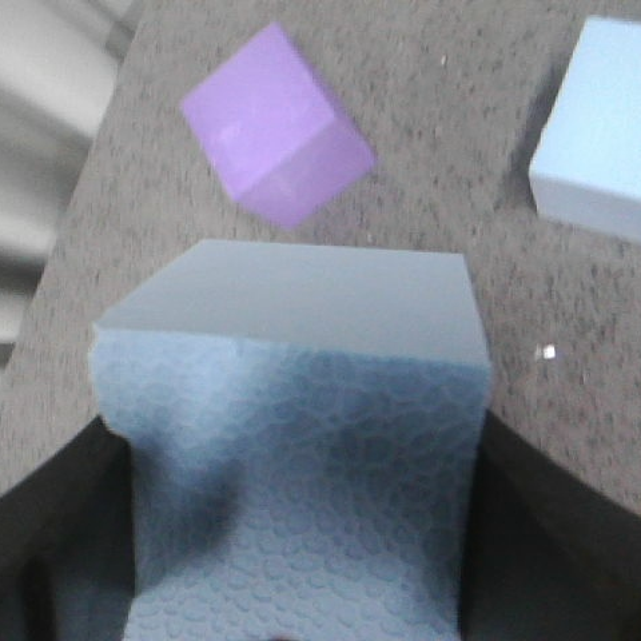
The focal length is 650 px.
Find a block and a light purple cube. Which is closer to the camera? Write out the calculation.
Block: pixel (625, 163), depth ≈ 22.9 cm
Light purple cube: pixel (281, 140), depth ≈ 28.6 cm
Compare the depths: 22.9 < 28.6
Closer to the camera: block
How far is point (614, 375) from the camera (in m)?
0.272
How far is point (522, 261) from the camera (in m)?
0.295
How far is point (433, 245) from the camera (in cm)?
31.2
